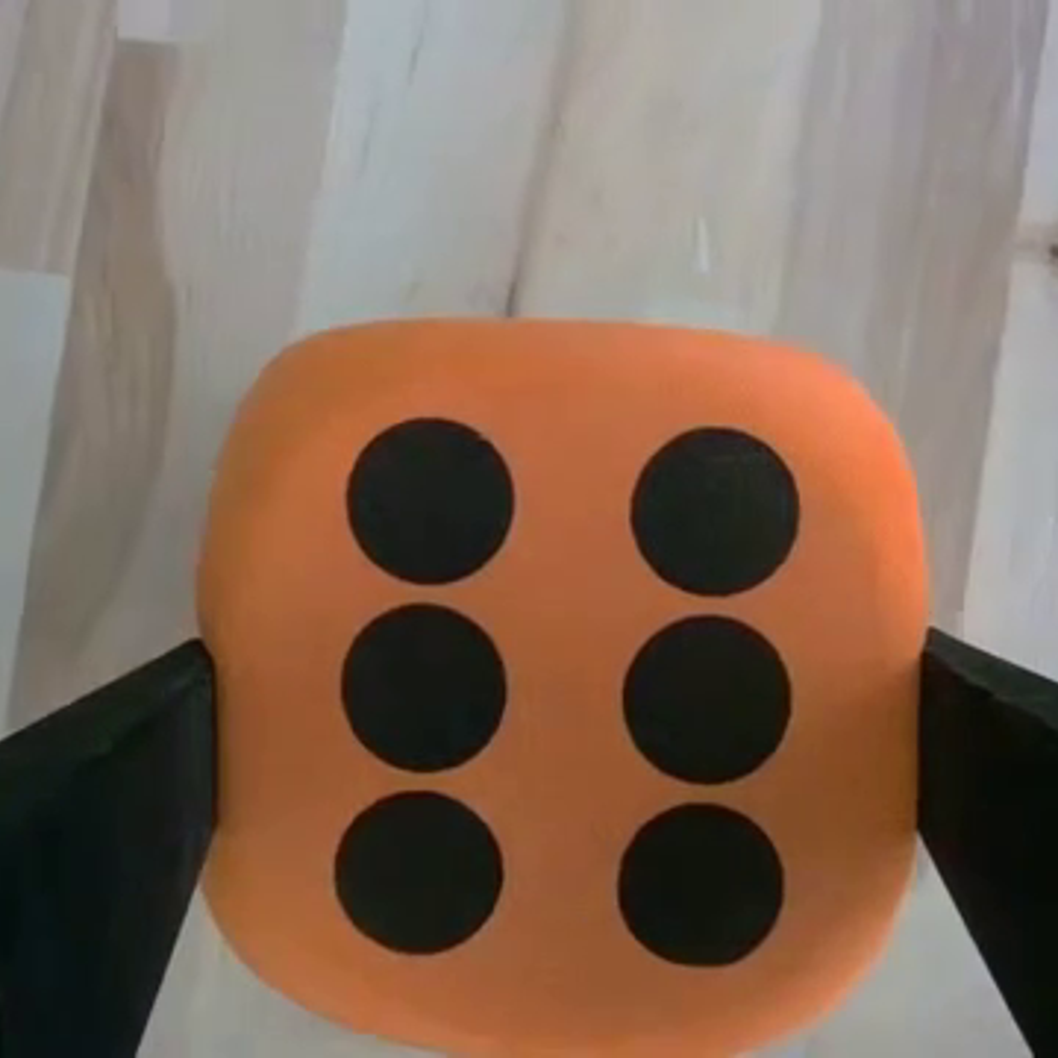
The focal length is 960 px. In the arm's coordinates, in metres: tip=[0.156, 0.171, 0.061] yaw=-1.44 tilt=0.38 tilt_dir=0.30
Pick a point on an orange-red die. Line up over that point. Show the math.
Orange-red die: at (565, 706)
Where the gripper would land: (580, 685)
Offset right in the image ≈ -0.001 m
Offset up in the image ≈ -0.001 m
Image right, in the arm's axes = (cos(yaw), sin(yaw)) = (cos(-1.44), sin(-1.44)) = (0.130, -0.991)
Image up, in the arm's axes = (-sin(yaw), cos(yaw)) = (0.991, 0.130)
Move = offset right × image right + offset up × image up = -0.001 × (0.130, -0.991) + (-0.001) × (0.991, 0.130) = (-0.001, 0.001) m
Goal = tip + move = (0.156, 0.171) + (-0.001, 0.001) = (0.155, 0.172) m
Distance to move = √((-0.001)² + 0.001²) = 0.001 m
Lined up already (within 0.02 m)? 0.001 < 0.02, so yes
